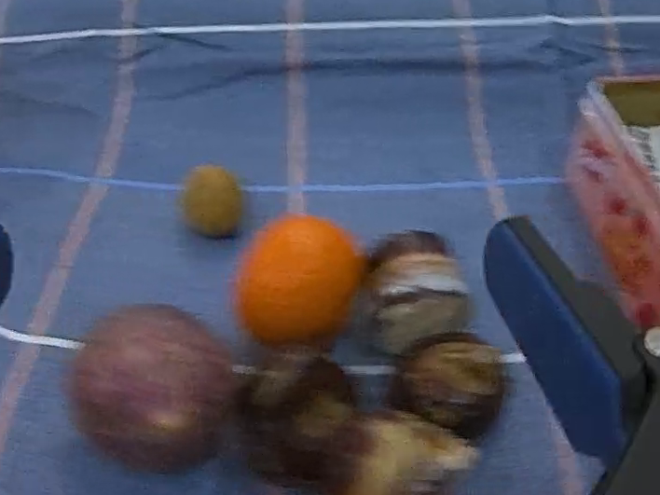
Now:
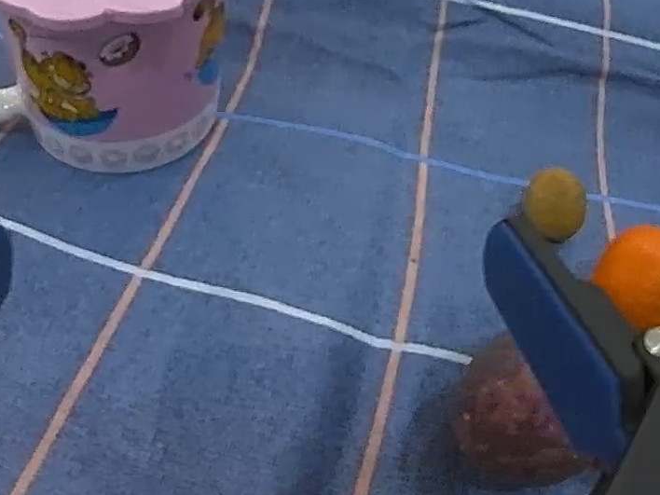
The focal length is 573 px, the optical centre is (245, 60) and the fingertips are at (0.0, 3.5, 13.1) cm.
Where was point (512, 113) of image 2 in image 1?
[195, 123]
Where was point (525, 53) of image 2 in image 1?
[207, 65]
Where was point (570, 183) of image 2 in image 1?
[214, 177]
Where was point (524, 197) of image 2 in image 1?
[183, 198]
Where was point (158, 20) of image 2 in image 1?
out of view
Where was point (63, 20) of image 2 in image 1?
out of view
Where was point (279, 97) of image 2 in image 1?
out of view
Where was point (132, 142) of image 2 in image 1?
out of view
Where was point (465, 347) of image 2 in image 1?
[83, 336]
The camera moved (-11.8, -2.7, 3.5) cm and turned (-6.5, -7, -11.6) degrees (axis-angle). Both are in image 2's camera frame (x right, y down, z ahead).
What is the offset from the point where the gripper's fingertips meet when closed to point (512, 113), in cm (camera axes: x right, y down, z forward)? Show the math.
Match in image 1: (195, 123)
Lens distortion: too large to triangulate
Depth by eye ≈ 24.8 cm
Right of the camera ≈ 12.6 cm
Down from the camera ≈ 2.5 cm
From the fingertips = (right, down, depth) − fingertips = (12.6, 2.5, 24.8) − (0.0, 3.5, 13.1) = (12.6, -1.0, 11.7) cm
Between the fingers? no
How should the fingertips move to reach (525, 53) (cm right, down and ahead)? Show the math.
Match in image 1: (207, 65)
Lens distortion: too large to triangulate
Depth by eye ≈ 25.9 cm
Right of the camera ≈ 13.8 cm
Down from the camera ≈ -0.4 cm
From the fingertips = (right, down, depth) − fingertips = (13.8, -0.4, 25.9) − (0.0, 3.5, 13.1) = (13.8, -3.9, 12.8) cm
Between the fingers? no
